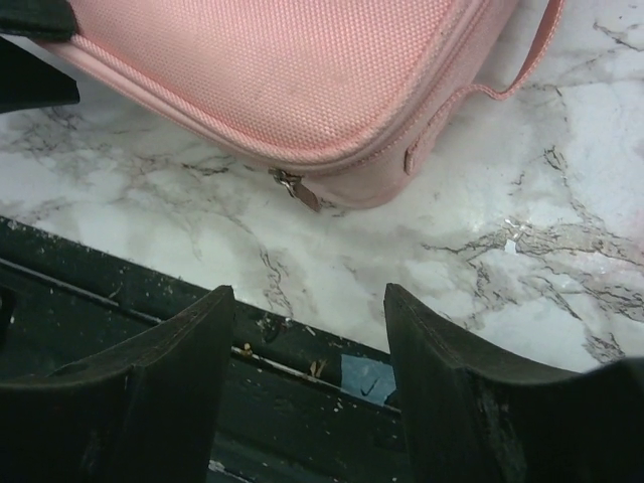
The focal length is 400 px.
Question: What's the z-distance of the point at (x=142, y=46) from the camera?
Answer: Approx. 0.139 m

Question: If I'm looking through this camera, how far away is the point at (x=240, y=372)?
Answer: Approx. 0.227 m

Question: Can you tell me whether the point at (x=376, y=61) or the point at (x=307, y=443) is closer to the camera?
Answer: The point at (x=376, y=61)

Question: Measure how much further back the point at (x=354, y=297) is relative to the point at (x=361, y=29).
Answer: Approx. 0.095 m

